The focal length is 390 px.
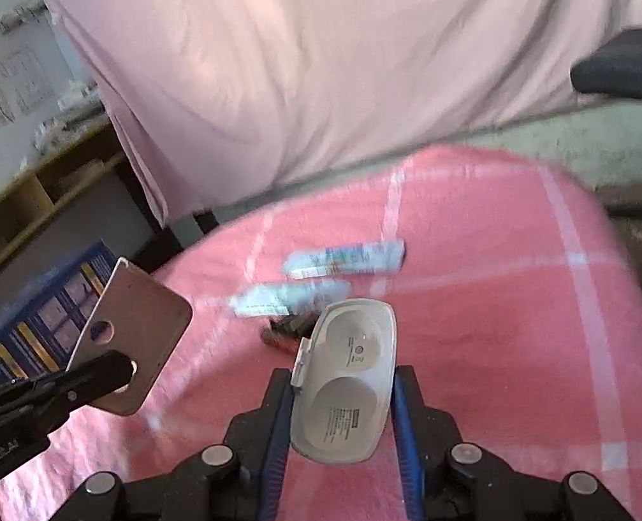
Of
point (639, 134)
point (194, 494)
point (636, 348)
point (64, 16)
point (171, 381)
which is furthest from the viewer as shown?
point (64, 16)

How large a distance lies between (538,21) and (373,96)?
498 millimetres

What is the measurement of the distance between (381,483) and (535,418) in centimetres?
5.6

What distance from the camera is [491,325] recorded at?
0.492 ft

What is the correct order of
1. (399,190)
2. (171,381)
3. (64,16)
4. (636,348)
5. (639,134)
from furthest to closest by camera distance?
1. (64,16)
2. (639,134)
3. (399,190)
4. (171,381)
5. (636,348)

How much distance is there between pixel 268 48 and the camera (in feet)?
3.304

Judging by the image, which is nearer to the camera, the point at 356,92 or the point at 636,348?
the point at 636,348

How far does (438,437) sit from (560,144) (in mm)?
1138

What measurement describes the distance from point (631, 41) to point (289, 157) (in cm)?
99.6

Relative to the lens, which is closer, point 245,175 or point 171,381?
point 171,381

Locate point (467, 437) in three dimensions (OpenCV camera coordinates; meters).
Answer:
(0.048, 0.058, 0.113)

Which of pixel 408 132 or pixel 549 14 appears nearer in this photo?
pixel 549 14

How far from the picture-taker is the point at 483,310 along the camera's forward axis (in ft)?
0.521

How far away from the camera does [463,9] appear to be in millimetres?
781

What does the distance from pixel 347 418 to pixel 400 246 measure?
0.444 ft

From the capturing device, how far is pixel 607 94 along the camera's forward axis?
1.315 feet

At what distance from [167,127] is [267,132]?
0.374m

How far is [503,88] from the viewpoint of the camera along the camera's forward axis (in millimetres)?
864

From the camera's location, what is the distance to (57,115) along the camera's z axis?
1.172 meters

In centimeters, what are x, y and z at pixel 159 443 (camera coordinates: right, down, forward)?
(-8.4, 9.2, 17.3)

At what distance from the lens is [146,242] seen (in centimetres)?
161.6

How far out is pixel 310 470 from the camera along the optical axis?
0.129 m

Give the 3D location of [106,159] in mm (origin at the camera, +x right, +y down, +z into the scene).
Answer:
(-737, -355, 1175)
